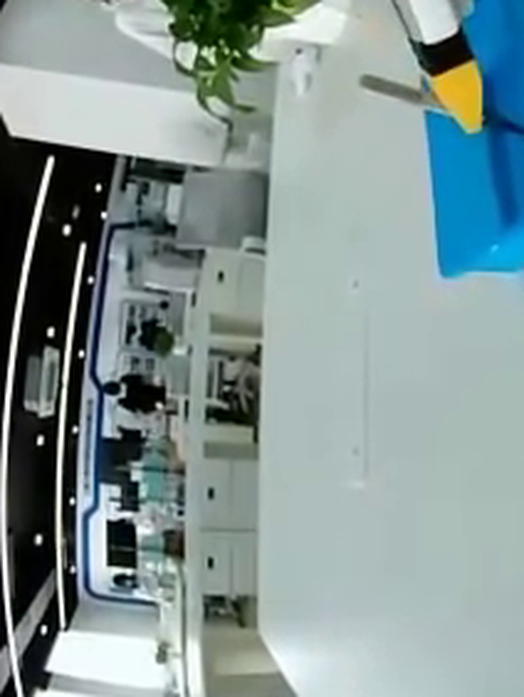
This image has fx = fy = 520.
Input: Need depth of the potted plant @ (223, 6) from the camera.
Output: 63.2 centimetres
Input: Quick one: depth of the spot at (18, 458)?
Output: 499.7 centimetres
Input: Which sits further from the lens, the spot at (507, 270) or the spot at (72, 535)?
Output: The spot at (72, 535)
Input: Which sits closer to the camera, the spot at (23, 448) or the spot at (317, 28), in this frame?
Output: The spot at (317, 28)
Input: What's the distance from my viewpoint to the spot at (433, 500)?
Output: 42.3 centimetres
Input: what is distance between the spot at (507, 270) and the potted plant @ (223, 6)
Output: 59.1 centimetres
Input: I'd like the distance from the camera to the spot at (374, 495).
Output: 54.5 centimetres
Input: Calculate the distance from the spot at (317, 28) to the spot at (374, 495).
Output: 69.6 centimetres
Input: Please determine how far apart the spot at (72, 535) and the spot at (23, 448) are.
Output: 117.0 centimetres
